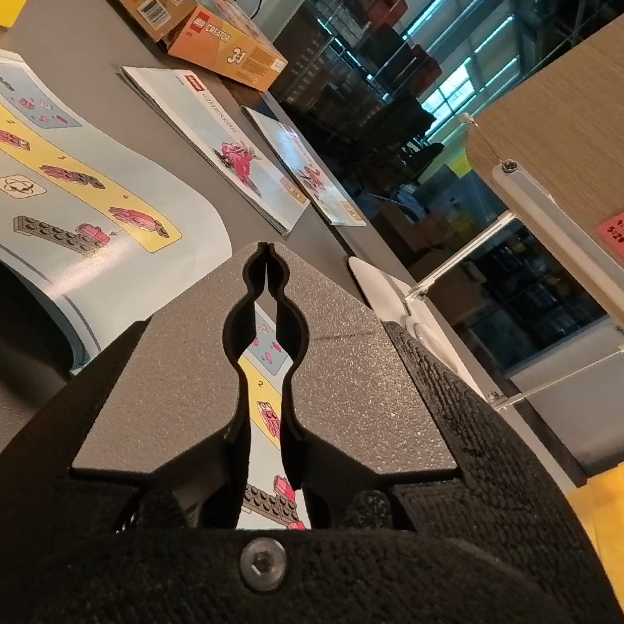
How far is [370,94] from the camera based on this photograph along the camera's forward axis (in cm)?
442.7

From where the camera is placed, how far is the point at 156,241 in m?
0.181

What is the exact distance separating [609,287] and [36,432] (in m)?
0.383

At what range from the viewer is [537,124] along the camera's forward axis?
0.390 metres

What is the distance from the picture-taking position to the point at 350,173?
4200 millimetres

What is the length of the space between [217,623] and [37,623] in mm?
20

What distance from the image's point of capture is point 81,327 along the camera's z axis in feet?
0.433

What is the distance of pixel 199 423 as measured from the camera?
0.236 ft

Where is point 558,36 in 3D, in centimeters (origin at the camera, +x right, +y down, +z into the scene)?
(284.1, -325.4, 489.0)

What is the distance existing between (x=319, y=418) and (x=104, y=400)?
40 millimetres

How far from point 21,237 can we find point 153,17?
38.0 cm

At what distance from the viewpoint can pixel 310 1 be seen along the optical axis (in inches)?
127.30

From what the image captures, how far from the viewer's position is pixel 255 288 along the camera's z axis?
12.7cm

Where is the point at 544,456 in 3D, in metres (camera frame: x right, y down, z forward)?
(0.261, 0.163, 0.516)

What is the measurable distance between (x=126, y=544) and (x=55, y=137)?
224 mm

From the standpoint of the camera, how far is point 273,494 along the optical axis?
0.594 ft

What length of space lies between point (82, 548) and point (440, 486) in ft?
0.170

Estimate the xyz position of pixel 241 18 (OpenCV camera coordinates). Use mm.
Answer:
(-101, -410, 529)
